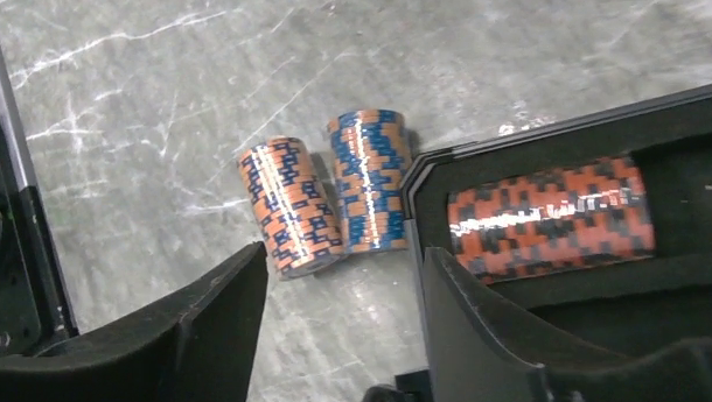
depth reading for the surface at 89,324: 35.3 centimetres
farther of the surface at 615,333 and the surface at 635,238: The surface at 615,333
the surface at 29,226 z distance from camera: 38.5 centimetres
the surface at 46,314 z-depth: 36.4 centimetres
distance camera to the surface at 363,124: 24.2 centimetres
